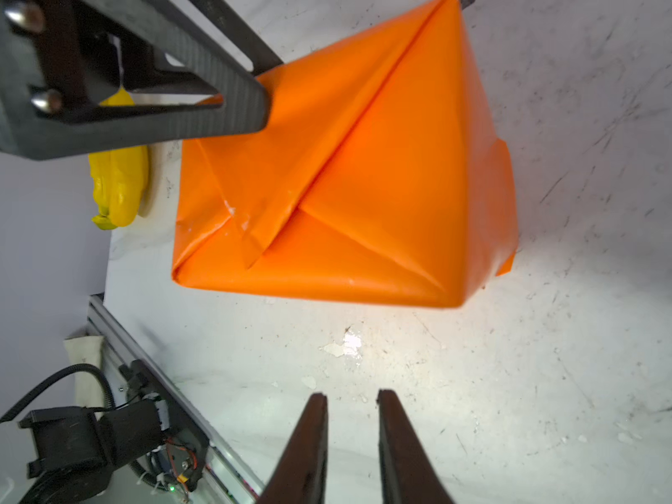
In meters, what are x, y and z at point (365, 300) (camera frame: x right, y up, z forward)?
(0.009, -0.013, 0.083)

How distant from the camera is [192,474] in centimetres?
36.2

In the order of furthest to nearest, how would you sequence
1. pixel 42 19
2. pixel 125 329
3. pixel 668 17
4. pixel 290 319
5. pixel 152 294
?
pixel 125 329
pixel 152 294
pixel 290 319
pixel 668 17
pixel 42 19

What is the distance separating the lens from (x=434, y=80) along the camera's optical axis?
0.230 ft

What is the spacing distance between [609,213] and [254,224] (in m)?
0.182

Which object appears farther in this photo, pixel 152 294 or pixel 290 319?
pixel 152 294

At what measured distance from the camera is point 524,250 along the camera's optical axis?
0.551ft

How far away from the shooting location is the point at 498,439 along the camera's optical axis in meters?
0.178

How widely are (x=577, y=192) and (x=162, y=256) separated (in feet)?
1.542

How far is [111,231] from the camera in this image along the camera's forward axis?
57.2 centimetres

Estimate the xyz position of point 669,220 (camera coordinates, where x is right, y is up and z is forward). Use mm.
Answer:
(167, 15, 133)

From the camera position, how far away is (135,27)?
0.082 m

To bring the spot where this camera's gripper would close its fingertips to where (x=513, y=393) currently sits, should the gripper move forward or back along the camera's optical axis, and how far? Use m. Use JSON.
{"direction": "forward", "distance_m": 0.078}

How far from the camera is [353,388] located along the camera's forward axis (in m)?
0.239

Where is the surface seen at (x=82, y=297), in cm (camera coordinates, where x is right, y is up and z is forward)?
(-48.8, -8.1, 57.7)

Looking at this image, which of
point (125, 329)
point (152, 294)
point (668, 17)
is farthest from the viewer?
point (125, 329)

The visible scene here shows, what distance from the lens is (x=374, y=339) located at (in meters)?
0.227

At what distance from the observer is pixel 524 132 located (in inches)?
6.55

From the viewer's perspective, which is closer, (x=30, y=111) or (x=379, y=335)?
(x=30, y=111)

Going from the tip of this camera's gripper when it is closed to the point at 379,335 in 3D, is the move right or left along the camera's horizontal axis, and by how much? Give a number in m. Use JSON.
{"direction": "right", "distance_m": 0.032}

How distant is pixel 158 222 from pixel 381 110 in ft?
1.446

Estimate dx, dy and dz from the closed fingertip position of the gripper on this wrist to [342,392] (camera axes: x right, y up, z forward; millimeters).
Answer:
(2, -65, 150)

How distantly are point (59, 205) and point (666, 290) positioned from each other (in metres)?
0.741

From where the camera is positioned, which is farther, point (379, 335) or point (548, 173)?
point (379, 335)

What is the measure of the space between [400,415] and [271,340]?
9.21 inches

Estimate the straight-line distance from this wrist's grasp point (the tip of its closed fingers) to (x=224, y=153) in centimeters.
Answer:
10.1

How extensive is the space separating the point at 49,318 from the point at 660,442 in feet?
2.624
